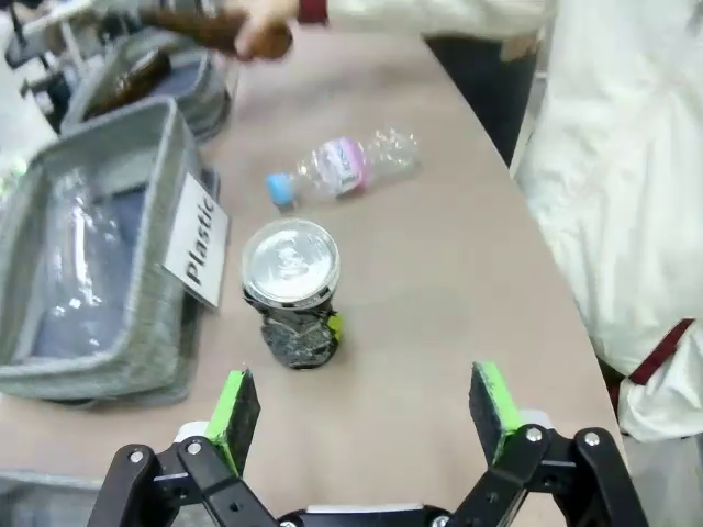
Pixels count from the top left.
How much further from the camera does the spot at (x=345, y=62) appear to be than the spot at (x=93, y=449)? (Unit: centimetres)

About 33.9 centimetres.

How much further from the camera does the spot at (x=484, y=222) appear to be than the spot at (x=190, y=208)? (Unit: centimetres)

About 6.8 centimetres.

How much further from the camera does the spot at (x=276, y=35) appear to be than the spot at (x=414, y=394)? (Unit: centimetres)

About 8.5 centimetres.

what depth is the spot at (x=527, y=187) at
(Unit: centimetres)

About 42.2 centimetres.

